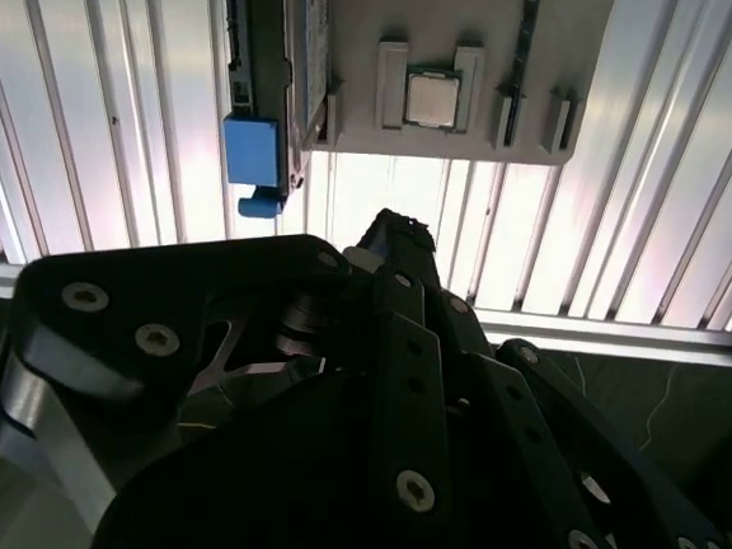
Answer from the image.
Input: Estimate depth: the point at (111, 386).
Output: 6.7 centimeters
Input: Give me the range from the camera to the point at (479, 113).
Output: 33.3 centimeters
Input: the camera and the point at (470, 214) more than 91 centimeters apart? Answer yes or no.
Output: no
